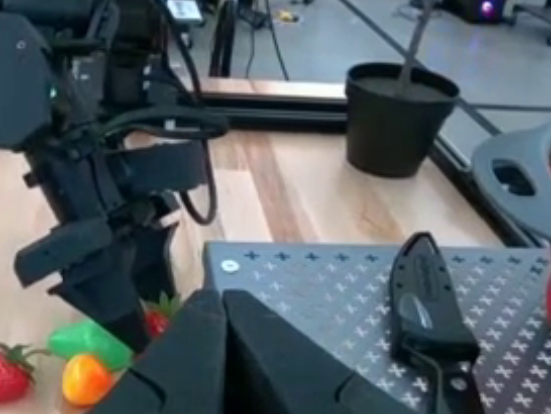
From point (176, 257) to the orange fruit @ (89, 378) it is 181 millimeters.
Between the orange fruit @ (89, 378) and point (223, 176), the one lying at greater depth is point (223, 176).
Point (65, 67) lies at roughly 383 millimeters from the camera.
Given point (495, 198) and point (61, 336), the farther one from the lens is point (61, 336).
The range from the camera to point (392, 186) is 746 millimeters.
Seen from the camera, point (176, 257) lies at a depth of 565 millimeters.
